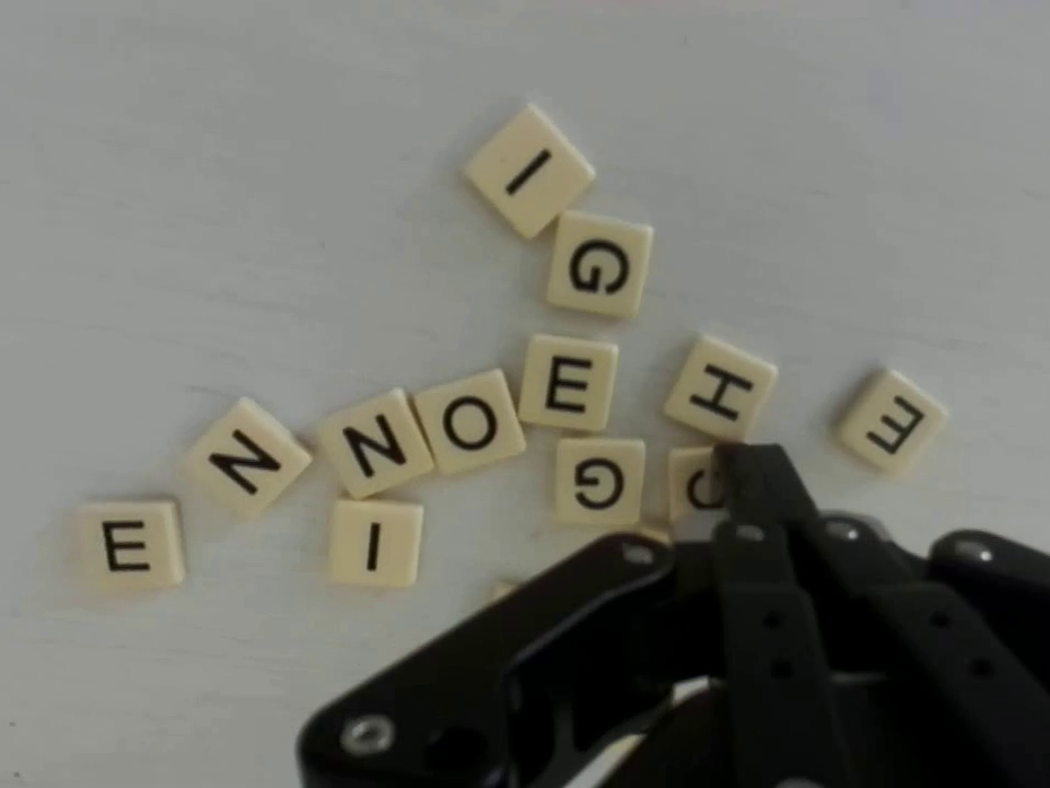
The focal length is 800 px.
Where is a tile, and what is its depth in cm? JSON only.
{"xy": [529, 171], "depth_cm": 15.2}
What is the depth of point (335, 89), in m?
0.148
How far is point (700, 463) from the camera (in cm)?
17.3
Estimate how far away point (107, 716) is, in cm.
17.8
